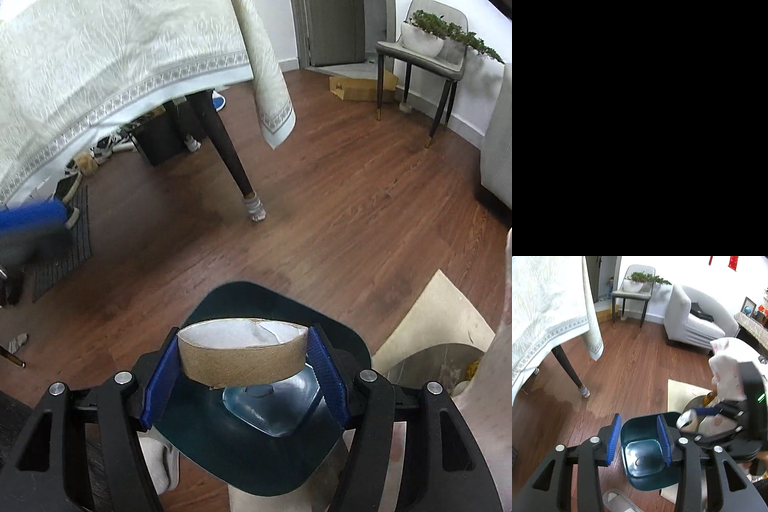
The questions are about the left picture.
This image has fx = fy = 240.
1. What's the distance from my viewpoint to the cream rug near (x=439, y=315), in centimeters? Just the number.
48.0
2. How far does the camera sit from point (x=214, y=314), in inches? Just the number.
12.5
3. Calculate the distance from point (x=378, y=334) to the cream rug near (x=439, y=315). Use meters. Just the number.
0.191
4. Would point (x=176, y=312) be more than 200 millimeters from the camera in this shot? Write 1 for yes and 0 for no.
1
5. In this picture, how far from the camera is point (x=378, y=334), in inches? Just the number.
19.4
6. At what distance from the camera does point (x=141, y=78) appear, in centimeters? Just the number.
24.5
